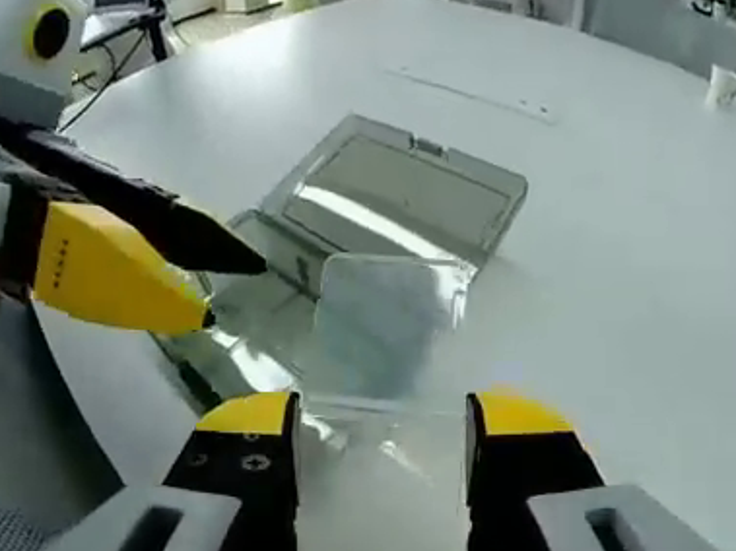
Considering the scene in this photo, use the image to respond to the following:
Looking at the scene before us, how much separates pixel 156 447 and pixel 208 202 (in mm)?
242

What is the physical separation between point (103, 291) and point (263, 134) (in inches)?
16.79

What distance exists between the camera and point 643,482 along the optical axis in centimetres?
18.8

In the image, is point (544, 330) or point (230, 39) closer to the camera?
point (544, 330)

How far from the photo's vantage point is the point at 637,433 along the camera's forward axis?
0.691 feet

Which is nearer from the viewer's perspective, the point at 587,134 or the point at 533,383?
the point at 533,383

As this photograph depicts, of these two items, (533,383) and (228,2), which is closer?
(533,383)

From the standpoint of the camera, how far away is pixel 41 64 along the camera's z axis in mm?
114

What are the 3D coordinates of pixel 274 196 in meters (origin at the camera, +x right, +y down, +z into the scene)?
(-0.071, -0.059, 0.303)

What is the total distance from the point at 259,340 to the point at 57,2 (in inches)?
9.20

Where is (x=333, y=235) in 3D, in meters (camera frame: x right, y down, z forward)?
(-0.024, -0.028, 0.287)

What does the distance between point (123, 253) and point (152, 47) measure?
1053 millimetres

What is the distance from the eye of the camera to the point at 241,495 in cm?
6.5

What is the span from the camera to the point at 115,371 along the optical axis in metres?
0.252

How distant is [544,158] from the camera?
16.46 inches

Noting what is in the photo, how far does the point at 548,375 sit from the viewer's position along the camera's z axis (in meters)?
0.248

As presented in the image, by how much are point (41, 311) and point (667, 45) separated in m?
1.293

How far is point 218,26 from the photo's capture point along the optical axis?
3315mm

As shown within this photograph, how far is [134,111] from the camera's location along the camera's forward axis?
1.771 feet

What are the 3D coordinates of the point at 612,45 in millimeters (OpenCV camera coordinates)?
(628, -556, 779)

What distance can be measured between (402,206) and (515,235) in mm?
115

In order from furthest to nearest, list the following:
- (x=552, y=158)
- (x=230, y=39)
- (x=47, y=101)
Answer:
(x=230, y=39)
(x=552, y=158)
(x=47, y=101)

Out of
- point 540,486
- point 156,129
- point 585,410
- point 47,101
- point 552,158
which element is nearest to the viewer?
point 540,486
